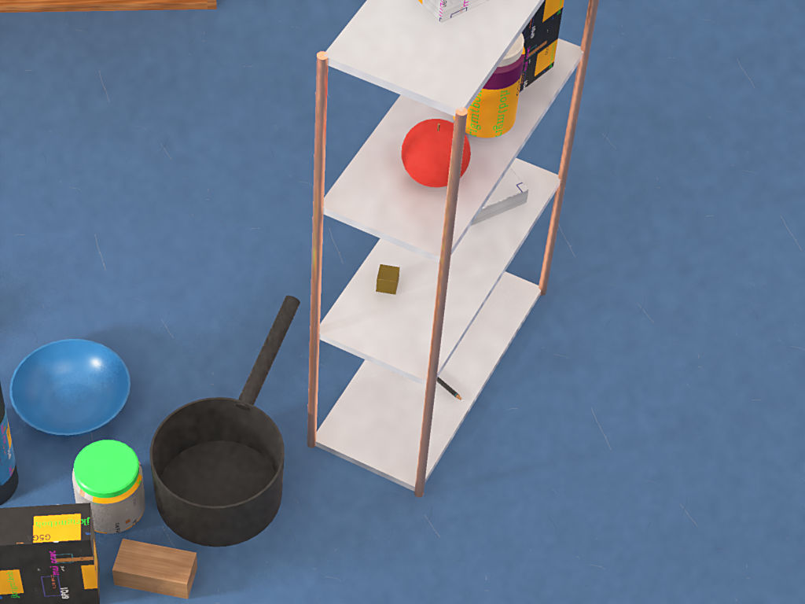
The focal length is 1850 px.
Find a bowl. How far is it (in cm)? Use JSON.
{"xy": [70, 388], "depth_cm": 250.8}
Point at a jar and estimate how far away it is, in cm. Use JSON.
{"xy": [110, 485], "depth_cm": 230.5}
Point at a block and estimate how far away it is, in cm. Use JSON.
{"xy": [387, 279], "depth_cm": 231.4}
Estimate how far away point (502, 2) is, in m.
1.993
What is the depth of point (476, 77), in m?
1.918
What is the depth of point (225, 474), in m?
2.434
